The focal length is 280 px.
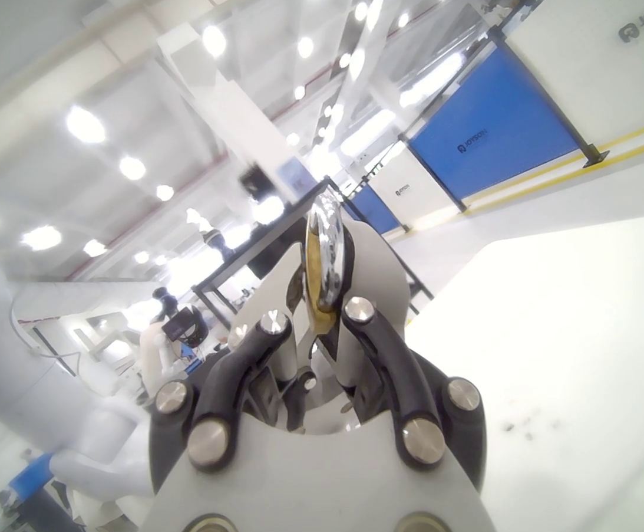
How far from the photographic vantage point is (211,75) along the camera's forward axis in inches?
94.57

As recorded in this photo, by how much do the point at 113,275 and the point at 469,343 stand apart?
620.2cm

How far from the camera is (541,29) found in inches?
59.14

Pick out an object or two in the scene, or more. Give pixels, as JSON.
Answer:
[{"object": "padlock", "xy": [326, 235]}]

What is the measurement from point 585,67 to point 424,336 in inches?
83.30

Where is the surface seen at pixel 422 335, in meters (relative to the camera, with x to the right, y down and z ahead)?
(0.202, 0.140, 0.573)

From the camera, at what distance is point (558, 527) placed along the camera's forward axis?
0.635ft

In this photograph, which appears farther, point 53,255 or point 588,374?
point 53,255

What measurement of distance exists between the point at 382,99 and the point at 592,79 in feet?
12.77

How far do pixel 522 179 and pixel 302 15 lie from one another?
2981 mm

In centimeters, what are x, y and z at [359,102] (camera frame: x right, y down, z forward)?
(70.2, -303.0, 503.4)

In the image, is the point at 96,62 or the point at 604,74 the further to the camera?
the point at 96,62

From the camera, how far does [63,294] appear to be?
4223mm

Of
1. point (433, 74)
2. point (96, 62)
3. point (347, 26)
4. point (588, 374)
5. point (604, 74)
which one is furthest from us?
point (433, 74)

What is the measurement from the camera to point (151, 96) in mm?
2789

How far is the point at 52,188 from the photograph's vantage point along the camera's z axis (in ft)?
9.52

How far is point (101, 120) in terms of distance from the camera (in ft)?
8.65

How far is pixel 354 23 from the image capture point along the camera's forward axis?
3.71m
